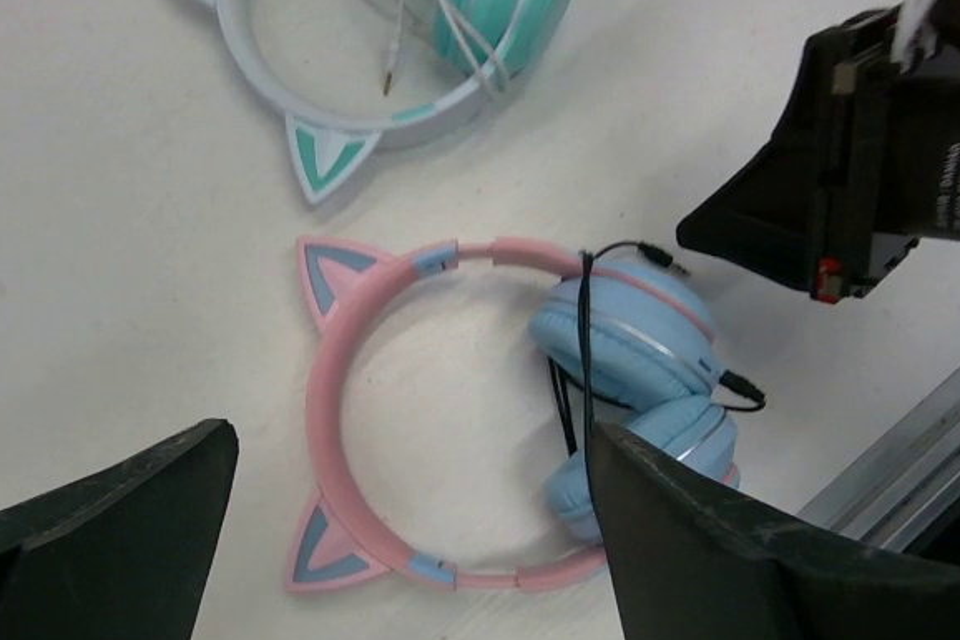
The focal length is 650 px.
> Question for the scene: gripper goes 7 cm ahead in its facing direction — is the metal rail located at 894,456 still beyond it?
Yep
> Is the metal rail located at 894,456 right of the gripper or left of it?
Right
